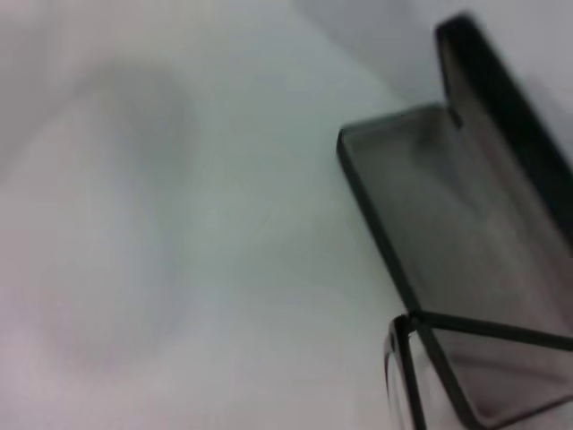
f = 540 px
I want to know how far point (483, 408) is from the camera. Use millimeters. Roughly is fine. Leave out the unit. 236
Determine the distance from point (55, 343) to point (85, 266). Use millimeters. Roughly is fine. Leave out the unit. 38
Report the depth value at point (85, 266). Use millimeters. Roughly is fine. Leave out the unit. 266
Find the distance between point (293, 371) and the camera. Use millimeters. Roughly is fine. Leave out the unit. 252
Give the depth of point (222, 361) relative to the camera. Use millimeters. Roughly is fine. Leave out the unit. 251
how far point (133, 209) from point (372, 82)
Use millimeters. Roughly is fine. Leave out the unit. 160
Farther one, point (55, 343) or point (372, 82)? point (372, 82)
